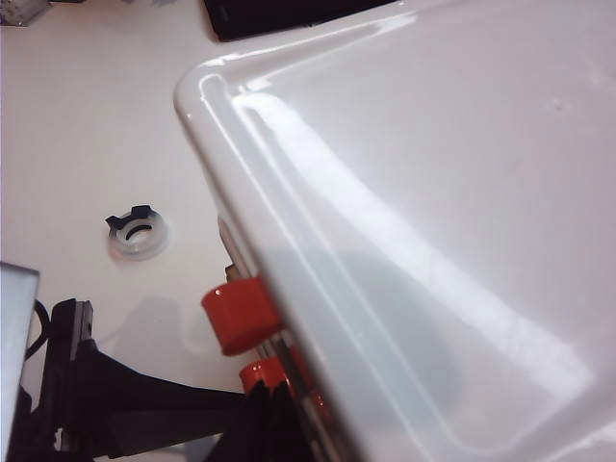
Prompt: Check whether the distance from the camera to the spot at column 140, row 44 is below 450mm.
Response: no

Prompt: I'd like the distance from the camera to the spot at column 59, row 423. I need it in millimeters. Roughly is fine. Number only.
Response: 165

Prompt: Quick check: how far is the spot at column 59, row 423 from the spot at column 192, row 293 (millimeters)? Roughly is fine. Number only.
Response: 200

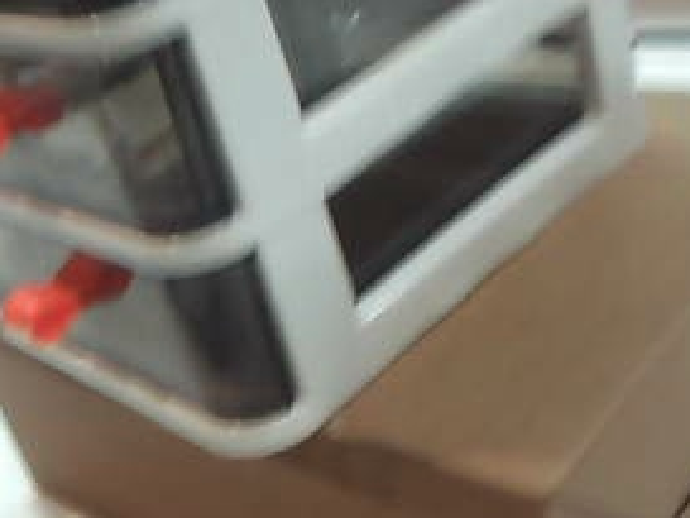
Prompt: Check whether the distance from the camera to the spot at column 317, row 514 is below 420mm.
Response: yes

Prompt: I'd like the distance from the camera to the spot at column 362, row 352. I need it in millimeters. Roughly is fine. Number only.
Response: 273

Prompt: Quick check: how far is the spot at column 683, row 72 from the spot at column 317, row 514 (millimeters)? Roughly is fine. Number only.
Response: 362

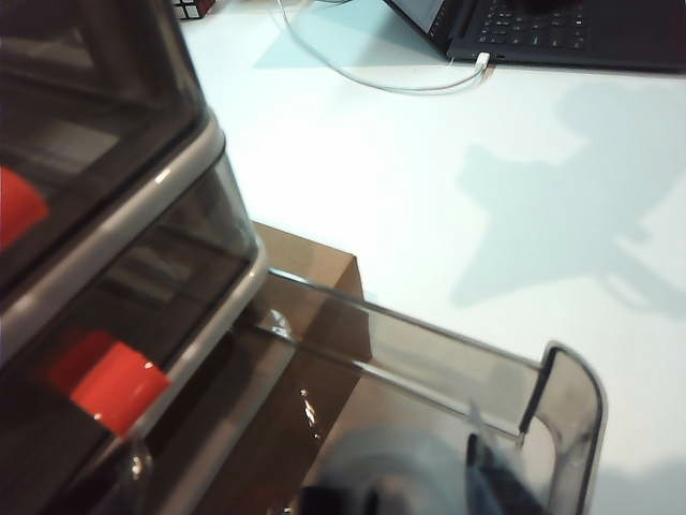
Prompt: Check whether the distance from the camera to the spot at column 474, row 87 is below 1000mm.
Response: yes

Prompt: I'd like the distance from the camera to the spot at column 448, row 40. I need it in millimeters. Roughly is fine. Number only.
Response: 485

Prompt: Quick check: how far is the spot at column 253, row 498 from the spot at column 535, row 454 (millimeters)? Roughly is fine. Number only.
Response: 138

